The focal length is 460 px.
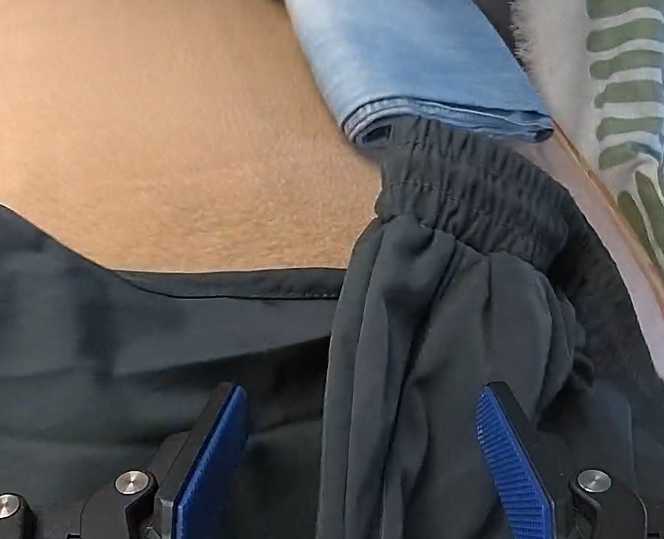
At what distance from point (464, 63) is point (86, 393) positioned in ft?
0.95

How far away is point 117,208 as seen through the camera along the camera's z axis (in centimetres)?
15.2

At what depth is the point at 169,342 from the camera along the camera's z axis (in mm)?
137

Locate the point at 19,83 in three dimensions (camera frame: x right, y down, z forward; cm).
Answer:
(-13.6, -7.9, 15.7)

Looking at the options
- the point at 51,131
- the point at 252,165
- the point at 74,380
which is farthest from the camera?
the point at 252,165

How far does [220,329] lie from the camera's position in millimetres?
145

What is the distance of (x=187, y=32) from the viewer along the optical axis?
227 millimetres

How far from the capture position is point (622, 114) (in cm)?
45.9

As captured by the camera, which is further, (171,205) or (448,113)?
(448,113)

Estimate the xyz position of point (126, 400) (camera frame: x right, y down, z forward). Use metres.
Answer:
(-0.060, 0.038, 0.123)

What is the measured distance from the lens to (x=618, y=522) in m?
0.06

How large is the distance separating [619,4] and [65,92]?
59.8 centimetres

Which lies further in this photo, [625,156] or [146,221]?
[625,156]

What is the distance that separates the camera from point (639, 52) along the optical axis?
0.43 metres

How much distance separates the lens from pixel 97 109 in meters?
0.17

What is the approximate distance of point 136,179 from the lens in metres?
0.16

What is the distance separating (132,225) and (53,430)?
0.241 feet

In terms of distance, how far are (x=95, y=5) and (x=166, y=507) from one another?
0.25 meters

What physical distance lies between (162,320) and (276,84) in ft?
0.50

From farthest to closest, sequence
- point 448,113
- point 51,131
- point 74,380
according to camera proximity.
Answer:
point 448,113 > point 51,131 > point 74,380

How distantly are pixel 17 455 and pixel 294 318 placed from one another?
10.1 cm

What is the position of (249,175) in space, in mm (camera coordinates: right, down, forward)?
(-35, -39, 191)

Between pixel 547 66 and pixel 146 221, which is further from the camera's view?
pixel 547 66
